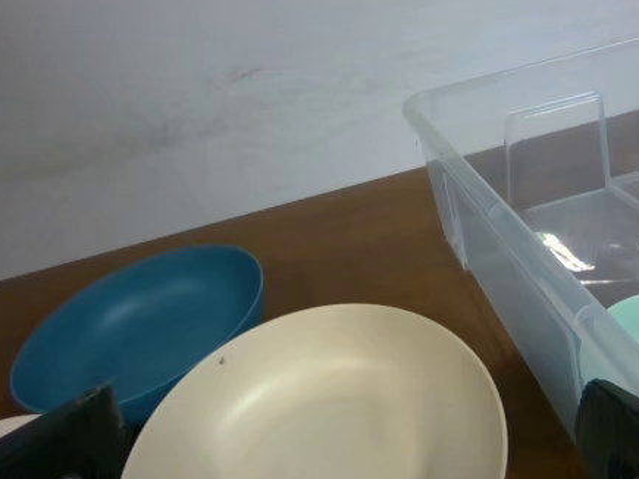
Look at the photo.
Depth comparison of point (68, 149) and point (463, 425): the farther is point (68, 149).
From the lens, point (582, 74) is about 40.7 cm away.
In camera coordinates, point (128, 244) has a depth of 64.0 cm.
